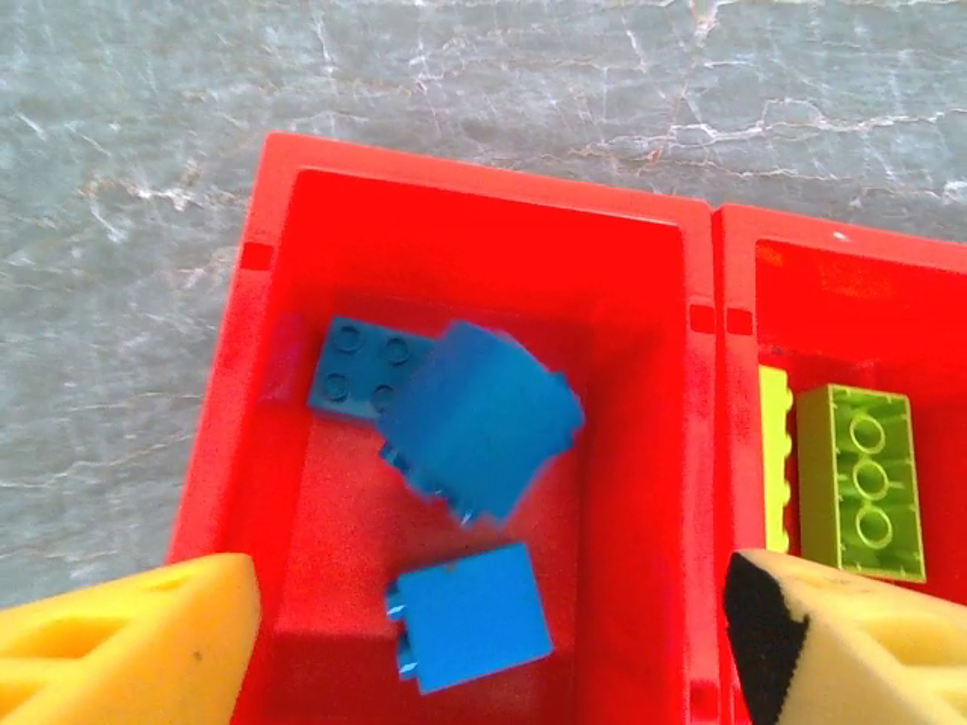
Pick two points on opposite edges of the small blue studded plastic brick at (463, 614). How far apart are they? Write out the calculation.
True size: about 3.1 cm
Opposite edges: (450, 563), (480, 675)
Size in the image = sqrt((480 - 450)^2 + (675 - 563)^2) = 116 px
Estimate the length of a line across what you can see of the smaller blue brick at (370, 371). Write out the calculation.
True size: about 3.1 cm
Opposite edges: (358, 418), (382, 326)
Size in the image = sqrt((382 - 358)^2 + (418 - 326)^2) = 95 px
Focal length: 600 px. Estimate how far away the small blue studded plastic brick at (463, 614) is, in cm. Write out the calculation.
Depth = focal length * true size / size in the image = 600 * 3.1 / 116 = 16.0 cm
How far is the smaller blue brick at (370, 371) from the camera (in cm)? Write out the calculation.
Depth = focal length * true size / size in the image = 600 * 3.1 / 95 = 19.6 cm
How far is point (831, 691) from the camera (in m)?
0.064
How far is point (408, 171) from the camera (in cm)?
15.0
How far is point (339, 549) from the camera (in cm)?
19.7
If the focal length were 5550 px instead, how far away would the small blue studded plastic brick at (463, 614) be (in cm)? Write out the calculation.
Depth = focal length * true size / size in the image = 5550 * 3.1 / 116 = 148.3 cm
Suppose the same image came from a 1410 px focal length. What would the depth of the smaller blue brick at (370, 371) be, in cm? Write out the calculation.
Depth = focal length * true size / size in the image = 1410 * 3.1 / 95 = 46.0 cm
